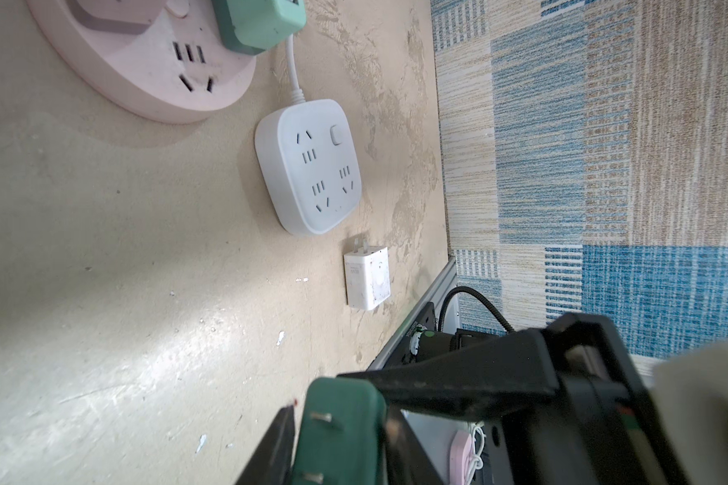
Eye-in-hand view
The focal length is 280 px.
Is 90 millimeters more than the distance from the fingertips to the pink round power strip seen at 141,70? (yes/no) -> no
How much lateral travel brings the tool tip in line with the white charger seen at 368,277? -> 31 millimeters to the right
What's the approach distance from the fingertips to the white square power strip seen at 308,165? -> 157 millimeters
Does reaching the teal adapter seen at 260,19 mean moving the hand left or right? -> left
Q: how far are the fingertips from the green plug seen at 343,405? -> 4 millimeters
For a straight-on approach to the white square power strip seen at 308,165, what lateral and vertical repositioning does the gripper need first? -> 23 millimeters to the left; 34 millimeters up
Along the approach direction, how far is the white charger seen at 368,277 past the fingertips? -> 180 millimeters
Approach-axis distance from fingertips to the teal adapter seen at 260,19, please. -> 113 millimeters
